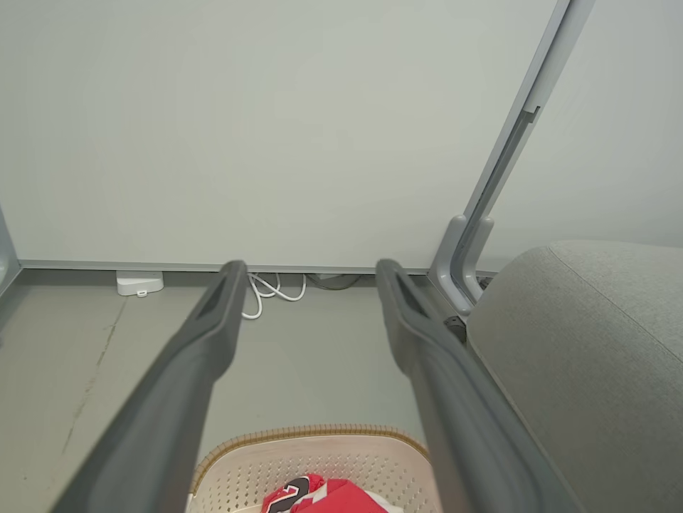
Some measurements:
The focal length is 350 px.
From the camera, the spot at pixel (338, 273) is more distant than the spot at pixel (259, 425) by 35.7 cm.
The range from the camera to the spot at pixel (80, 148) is 54.8 cm.
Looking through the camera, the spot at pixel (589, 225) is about 96.5 cm away.
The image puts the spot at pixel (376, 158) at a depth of 69.4 cm.
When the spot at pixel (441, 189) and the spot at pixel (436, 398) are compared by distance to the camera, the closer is the spot at pixel (436, 398).
